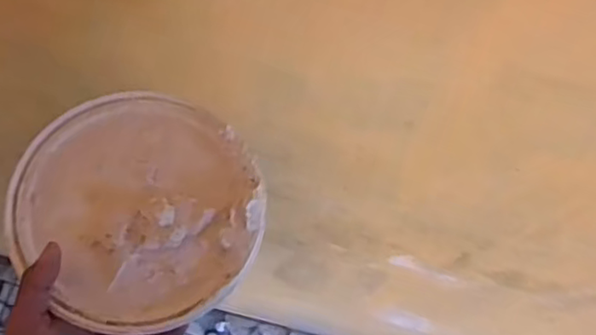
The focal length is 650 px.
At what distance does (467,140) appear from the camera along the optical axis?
618 mm

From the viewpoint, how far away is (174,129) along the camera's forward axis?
492 mm

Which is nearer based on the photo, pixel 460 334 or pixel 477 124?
pixel 477 124

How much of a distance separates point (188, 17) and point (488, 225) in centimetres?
45.1

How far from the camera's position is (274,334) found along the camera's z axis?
4.955ft

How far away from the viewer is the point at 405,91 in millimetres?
542

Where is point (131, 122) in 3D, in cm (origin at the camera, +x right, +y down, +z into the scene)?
(-12.6, -3.4, 48.7)

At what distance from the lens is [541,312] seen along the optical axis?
1.01 metres

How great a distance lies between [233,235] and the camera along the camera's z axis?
17.90 inches

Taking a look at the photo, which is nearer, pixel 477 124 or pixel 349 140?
pixel 477 124

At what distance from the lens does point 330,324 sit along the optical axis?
1469 mm

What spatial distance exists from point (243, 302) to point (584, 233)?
35.81 inches

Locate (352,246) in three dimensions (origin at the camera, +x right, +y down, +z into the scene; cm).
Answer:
(7.5, 11.1, 91.5)

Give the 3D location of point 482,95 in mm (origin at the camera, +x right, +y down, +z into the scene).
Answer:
(143, -56, 526)

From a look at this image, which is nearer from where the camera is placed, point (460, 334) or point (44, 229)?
point (44, 229)

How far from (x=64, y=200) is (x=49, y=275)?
68mm

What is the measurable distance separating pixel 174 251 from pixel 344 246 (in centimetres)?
49.3

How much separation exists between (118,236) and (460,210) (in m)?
0.44

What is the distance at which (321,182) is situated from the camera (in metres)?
0.76

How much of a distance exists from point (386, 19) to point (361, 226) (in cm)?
42.9

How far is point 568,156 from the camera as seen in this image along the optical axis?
601 mm

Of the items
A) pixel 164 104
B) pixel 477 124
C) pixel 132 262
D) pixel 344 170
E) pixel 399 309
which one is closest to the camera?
pixel 132 262

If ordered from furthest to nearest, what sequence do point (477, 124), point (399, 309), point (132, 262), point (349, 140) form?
point (399, 309) > point (349, 140) > point (477, 124) > point (132, 262)
